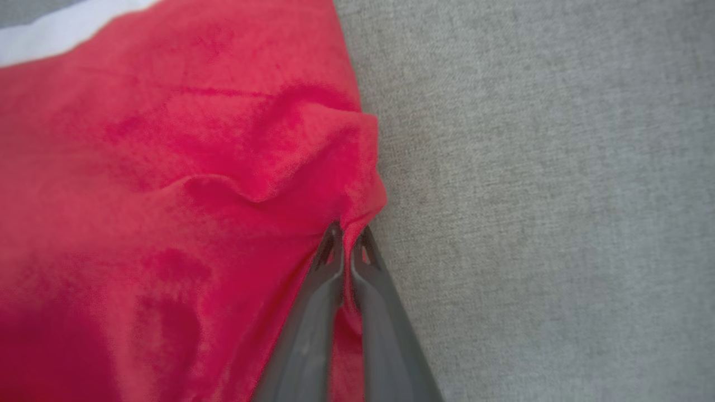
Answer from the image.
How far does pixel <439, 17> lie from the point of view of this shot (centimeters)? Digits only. 9.1
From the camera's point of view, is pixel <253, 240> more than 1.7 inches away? yes
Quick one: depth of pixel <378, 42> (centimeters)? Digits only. 9.4
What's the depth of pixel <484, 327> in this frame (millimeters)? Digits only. 96
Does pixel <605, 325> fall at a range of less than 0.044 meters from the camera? no
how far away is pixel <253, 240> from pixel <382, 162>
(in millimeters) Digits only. 54
